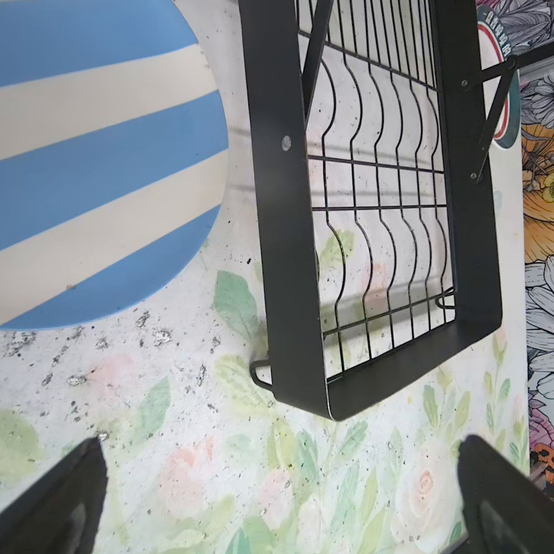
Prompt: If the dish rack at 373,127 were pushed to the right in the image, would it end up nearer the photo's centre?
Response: no

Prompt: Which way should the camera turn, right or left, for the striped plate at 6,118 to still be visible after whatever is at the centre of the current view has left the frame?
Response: left

